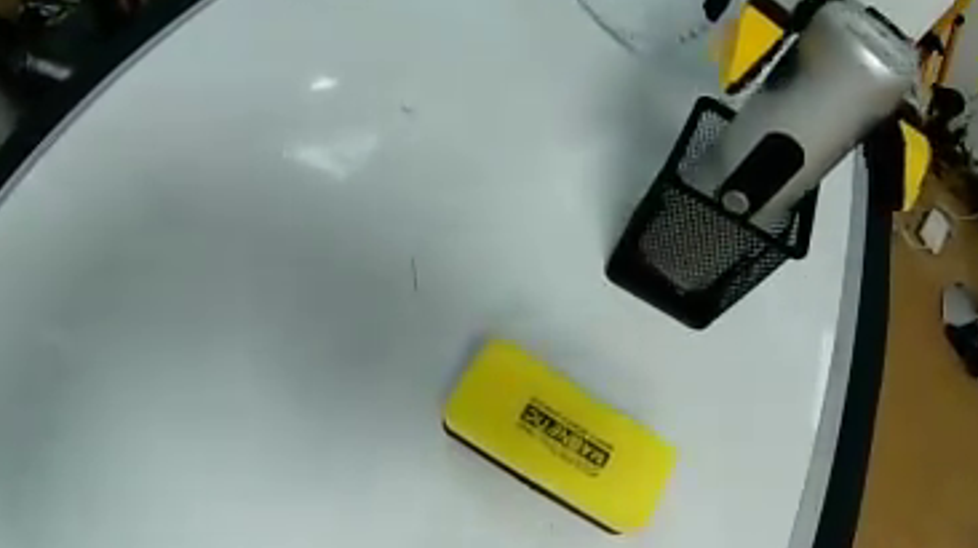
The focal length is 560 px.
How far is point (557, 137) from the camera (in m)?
0.368
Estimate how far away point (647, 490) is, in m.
0.257
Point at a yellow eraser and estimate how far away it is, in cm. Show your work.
Location: (514, 410)
Edges: (462, 376), (658, 501)
Size in the image = √((658 − 462)² + (501 − 376)²) = 232 px
True size ≈ 11.0 cm
Distance = focal length × true size / size in the image = 560 × 11.0 / 232 = 26.6 cm
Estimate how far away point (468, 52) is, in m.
0.384
